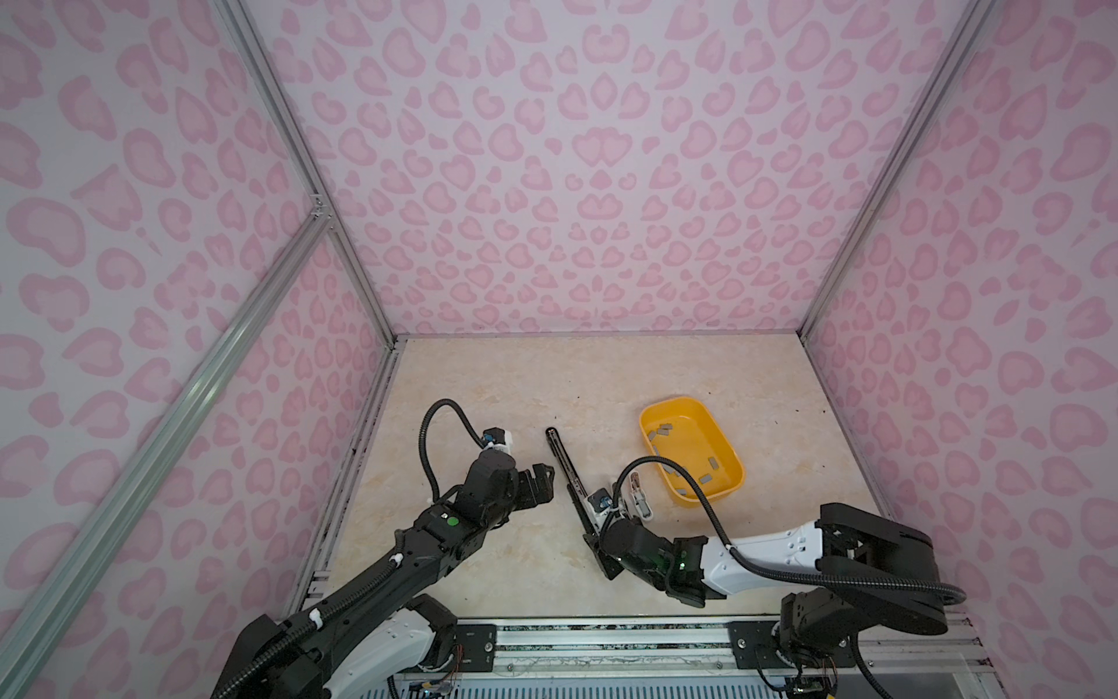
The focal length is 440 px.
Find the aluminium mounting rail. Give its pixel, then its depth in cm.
(692, 657), 73.7 cm
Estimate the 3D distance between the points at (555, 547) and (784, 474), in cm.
52.3
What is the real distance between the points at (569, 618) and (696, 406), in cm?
51.5
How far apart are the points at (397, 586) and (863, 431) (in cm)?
105.4
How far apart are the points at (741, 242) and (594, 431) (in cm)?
58.2
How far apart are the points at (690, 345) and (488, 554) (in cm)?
74.7
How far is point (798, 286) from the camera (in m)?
1.160
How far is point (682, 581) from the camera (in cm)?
60.7
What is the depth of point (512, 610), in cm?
79.9
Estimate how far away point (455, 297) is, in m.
1.175
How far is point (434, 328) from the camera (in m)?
1.254
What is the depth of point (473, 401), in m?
1.096
